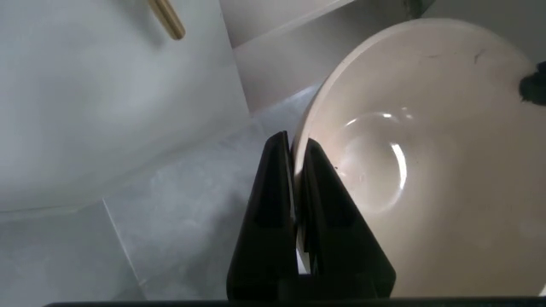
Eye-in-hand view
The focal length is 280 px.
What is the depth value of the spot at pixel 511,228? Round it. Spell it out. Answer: fourteen centimetres
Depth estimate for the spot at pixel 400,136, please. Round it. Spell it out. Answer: seventeen centimetres
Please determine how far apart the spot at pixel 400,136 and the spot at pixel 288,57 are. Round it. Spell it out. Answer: fifty-one centimetres
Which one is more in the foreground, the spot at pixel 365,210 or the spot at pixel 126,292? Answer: the spot at pixel 365,210
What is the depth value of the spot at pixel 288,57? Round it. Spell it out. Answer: sixty-three centimetres
